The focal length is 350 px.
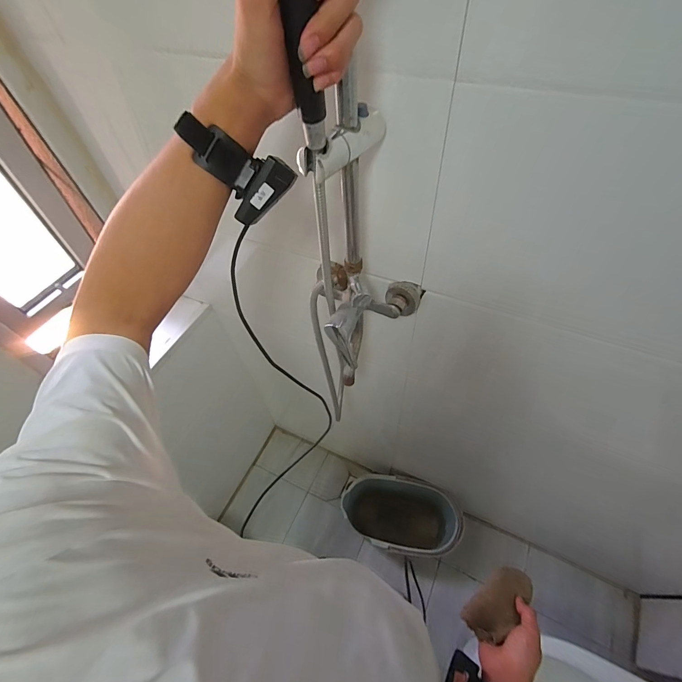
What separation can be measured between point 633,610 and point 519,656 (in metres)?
1.243

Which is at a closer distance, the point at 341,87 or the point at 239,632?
the point at 239,632

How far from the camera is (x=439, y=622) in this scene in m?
1.313

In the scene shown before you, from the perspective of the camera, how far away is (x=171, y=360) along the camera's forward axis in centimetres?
98.3

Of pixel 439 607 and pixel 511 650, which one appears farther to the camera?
pixel 439 607

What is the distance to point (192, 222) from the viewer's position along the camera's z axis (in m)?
0.325

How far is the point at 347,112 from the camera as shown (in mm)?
366

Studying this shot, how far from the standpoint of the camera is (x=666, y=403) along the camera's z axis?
1.241m

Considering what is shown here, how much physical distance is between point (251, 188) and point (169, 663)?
0.360m

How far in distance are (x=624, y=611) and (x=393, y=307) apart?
1.567 metres

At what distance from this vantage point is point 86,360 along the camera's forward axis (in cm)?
28.1

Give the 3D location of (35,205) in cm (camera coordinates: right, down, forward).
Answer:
(-72.5, -32.1, 83.2)

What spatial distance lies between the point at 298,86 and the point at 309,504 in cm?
159.6

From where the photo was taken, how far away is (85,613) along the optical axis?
0.196m

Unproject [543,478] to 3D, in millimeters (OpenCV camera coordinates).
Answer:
(1002, 682, 1722)

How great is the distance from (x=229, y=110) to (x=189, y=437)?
1128mm

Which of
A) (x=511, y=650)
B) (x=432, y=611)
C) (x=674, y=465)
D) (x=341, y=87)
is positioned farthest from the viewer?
(x=432, y=611)

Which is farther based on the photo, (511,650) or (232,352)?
(232,352)

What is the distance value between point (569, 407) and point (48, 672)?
184.9 centimetres

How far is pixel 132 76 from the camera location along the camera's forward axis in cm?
77.3

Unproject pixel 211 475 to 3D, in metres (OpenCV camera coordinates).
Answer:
(-0.507, 0.523, 1.360)

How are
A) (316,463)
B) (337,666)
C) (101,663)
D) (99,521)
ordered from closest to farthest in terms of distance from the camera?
(101,663), (99,521), (337,666), (316,463)

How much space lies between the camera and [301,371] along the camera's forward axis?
119.8 cm
